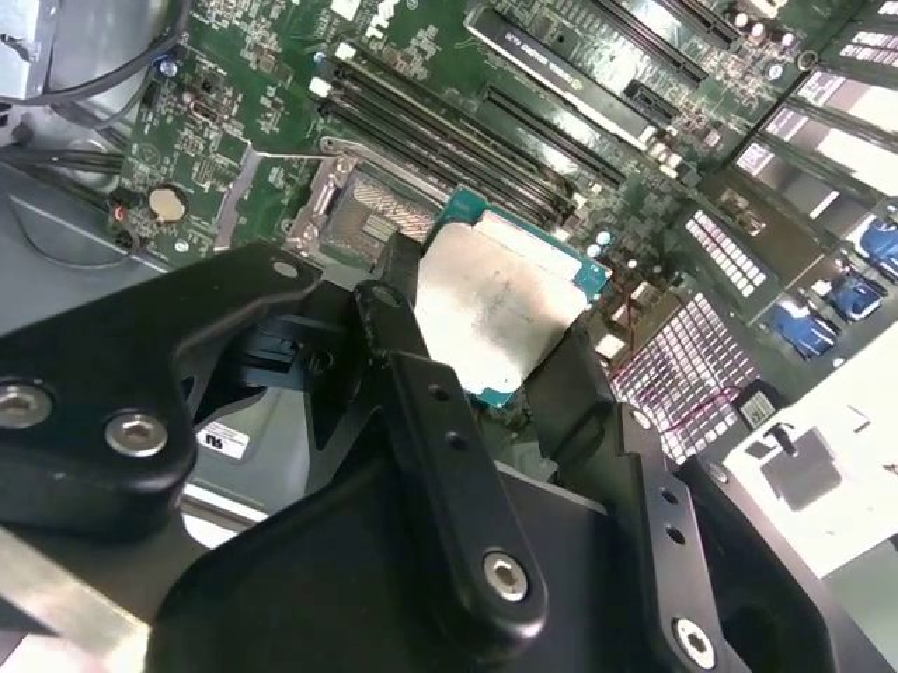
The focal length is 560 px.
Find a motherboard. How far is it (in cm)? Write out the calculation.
Position in the image: (316, 126)
Opposite edges: (132, 136), (745, 136)
Apparent span = 745 - 132 = 613 px
Real span ≈ 33.4 cm
Distance from the camera = focal length · real span / apparent span = 560 · 33.4 / 613 = 30.5 cm
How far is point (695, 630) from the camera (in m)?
0.07
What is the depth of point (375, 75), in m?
0.28
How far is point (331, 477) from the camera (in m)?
0.10
